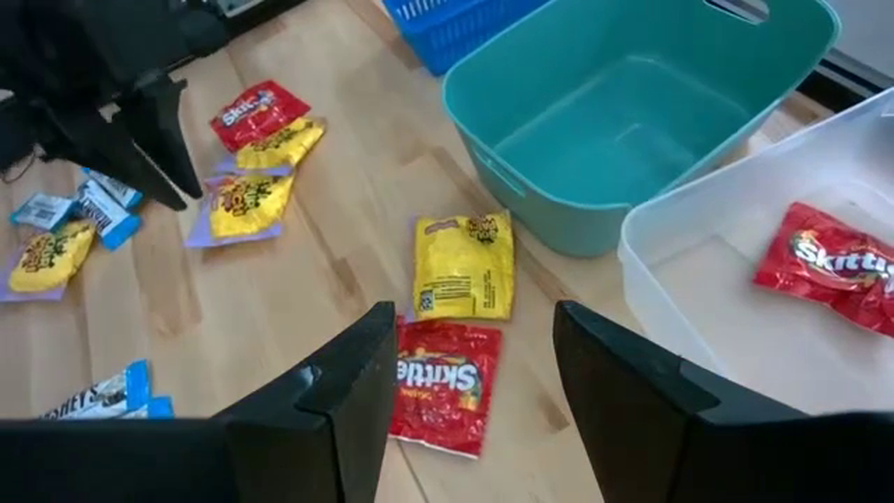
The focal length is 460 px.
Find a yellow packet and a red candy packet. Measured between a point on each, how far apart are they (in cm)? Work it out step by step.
Yellow packet: pixel (464, 284), depth ≈ 27.8 cm
Red candy packet: pixel (449, 351), depth ≈ 27.0 cm
Offset in the image plane ≈ 4.0 cm
Depth offset = 27.8 − 27.0 = 0.8 cm
Distance = √(offset in the image plane² + depth offset²) = √(4.0² + 0.8²) = 4.1 cm
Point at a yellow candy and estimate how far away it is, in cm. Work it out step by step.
Pixel: (249, 201)
Edges: (210, 208), (286, 202)
Size in pixels = √((286 − 210)² + (208 − 202)²) = 76 px
Physical size ≈ 6.2 cm
Depth = focal length × physical size ÷ size in pixels = 460 × 6.2 ÷ 76 = 37.5 cm
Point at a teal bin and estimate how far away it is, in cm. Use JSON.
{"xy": [604, 102], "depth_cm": 34.4}
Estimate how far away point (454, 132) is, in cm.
36.8
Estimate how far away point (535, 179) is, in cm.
32.4
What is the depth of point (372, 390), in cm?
7.6
